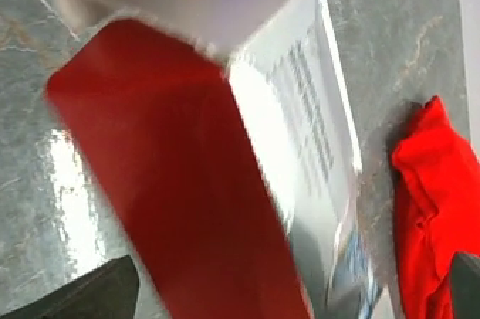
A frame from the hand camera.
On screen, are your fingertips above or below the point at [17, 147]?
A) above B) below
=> B)
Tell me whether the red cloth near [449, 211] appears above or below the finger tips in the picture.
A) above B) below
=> A)
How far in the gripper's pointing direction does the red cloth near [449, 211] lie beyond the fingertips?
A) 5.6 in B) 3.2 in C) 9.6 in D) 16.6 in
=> C)
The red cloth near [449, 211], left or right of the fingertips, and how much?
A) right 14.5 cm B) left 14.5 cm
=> A)
